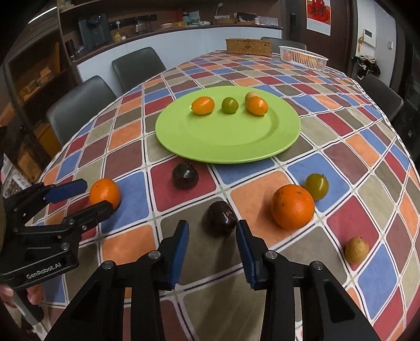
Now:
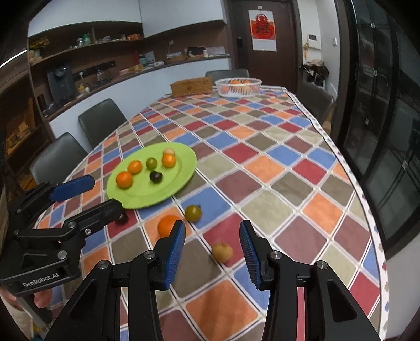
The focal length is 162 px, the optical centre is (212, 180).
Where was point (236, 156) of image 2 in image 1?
[333, 126]
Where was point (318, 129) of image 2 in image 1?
[389, 126]
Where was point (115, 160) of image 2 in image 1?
[164, 99]
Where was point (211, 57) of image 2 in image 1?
[263, 25]
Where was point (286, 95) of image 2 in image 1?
[350, 80]
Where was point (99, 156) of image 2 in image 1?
[138, 96]
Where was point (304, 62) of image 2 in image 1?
[356, 54]
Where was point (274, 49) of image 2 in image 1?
[328, 33]
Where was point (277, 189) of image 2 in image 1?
[380, 177]
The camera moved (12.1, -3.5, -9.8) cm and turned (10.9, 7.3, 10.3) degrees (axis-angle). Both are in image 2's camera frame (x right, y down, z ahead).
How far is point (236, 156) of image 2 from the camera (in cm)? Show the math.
Same point in image 1: (333, 126)
Lens distortion: too large to triangulate
Depth by eye ≈ 36.8 cm
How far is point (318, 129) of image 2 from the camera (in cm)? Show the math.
Same point in image 1: (389, 126)
Lens distortion: too large to triangulate
Depth by eye ≈ 43.8 cm
